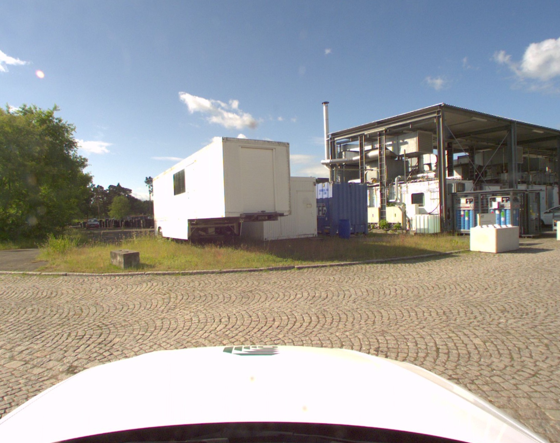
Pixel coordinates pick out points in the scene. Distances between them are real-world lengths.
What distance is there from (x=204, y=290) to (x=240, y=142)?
17.5 feet

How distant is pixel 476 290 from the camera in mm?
6666

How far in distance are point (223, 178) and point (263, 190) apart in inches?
59.3

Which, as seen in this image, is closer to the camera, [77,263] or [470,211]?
[77,263]

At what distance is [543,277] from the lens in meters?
7.84

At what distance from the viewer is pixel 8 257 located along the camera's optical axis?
13.0 m

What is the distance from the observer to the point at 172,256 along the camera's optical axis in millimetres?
11008

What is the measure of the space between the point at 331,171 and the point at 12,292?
663 inches

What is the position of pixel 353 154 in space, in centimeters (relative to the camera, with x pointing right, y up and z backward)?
(512, 476, -2466)

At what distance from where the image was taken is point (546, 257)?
35.1ft

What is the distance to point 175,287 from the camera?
727 centimetres

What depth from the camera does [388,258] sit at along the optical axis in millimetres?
10354

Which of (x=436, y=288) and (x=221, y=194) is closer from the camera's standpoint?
(x=436, y=288)

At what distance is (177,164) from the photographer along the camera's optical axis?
14.3 metres

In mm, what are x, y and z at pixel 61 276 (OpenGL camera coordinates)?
(-6251, -1536, -8945)

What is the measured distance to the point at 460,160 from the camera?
3090 centimetres

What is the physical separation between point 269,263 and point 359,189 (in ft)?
32.5

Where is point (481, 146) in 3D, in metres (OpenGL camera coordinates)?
(16.53, 6.12, -29.69)

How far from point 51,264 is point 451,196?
1932 centimetres

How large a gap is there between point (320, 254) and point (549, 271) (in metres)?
5.47

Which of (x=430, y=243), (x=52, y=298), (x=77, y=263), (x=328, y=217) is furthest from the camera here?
(x=328, y=217)

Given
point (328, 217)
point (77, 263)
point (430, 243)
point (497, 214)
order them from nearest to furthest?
point (77, 263)
point (430, 243)
point (497, 214)
point (328, 217)

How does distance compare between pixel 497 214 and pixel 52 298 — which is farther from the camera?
pixel 497 214
